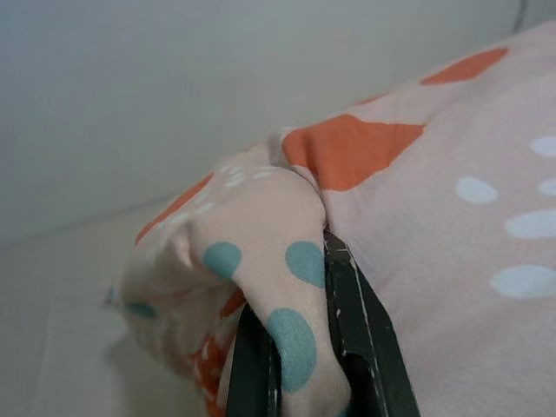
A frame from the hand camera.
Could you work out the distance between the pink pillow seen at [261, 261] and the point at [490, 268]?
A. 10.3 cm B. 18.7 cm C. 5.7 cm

C. 5.7 cm

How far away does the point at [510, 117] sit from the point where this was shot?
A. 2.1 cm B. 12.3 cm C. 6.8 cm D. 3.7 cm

B. 12.3 cm

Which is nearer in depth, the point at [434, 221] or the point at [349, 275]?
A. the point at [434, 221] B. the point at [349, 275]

B. the point at [349, 275]

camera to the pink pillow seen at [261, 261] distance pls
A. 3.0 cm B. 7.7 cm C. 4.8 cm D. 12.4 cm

B. 7.7 cm

